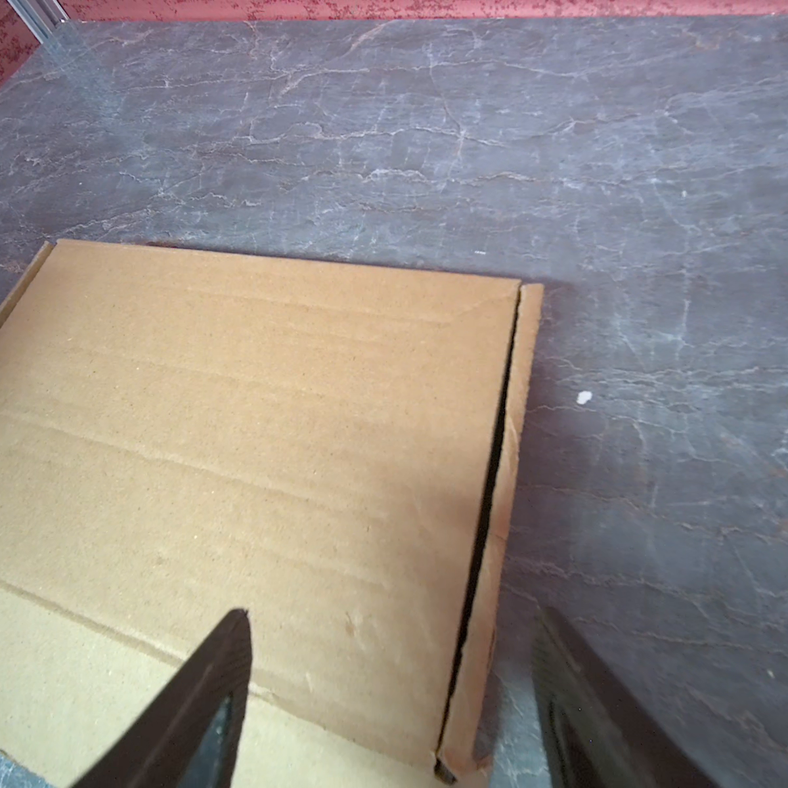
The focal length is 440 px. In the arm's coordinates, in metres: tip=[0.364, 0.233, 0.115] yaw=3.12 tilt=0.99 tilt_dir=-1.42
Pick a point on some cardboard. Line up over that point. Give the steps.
Cardboard: at (218, 433)
Spot straight below the gripper: (421, 636)
Offset right in the picture ≈ -0.082 m
Offset up in the picture ≈ 0.070 m
Picture right, in the arm's axes = (cos(yaw), sin(yaw)) = (cos(3.12), sin(3.12)) = (-1.000, 0.022)
Picture up, in the arm's axes = (-sin(yaw), cos(yaw)) = (-0.022, -1.000)
Move = offset right × picture right + offset up × picture up = -0.082 × (-1.000, 0.022) + 0.070 × (-0.022, -1.000) = (0.080, -0.072) m
Goal = tip + move = (0.364, 0.233) + (0.080, -0.072) = (0.444, 0.161) m
Length of the move = √(0.080² + (-0.072)²) = 0.108 m
Already lined up (within 0.02 m)? 0.108 ≥ 0.02, so no
